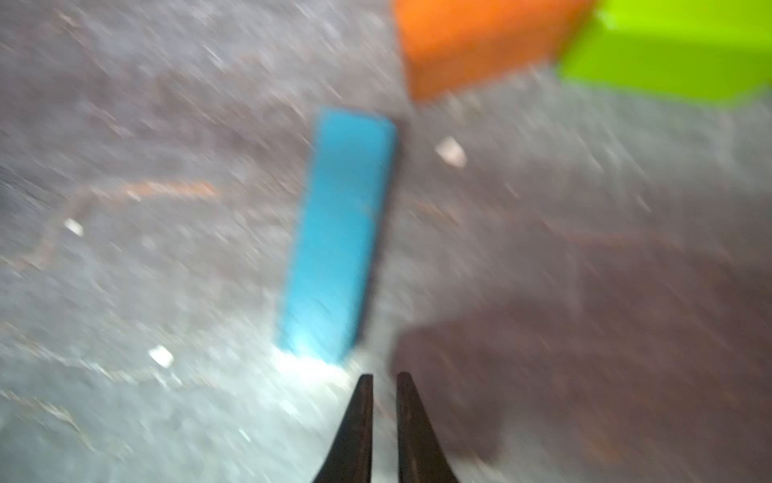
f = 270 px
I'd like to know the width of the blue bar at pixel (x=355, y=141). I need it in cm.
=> 3.0 cm
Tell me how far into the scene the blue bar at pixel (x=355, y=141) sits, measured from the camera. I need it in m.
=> 0.104 m
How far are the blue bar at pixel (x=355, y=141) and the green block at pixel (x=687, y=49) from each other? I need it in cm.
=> 10.8 cm
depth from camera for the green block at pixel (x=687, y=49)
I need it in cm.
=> 8.3 cm
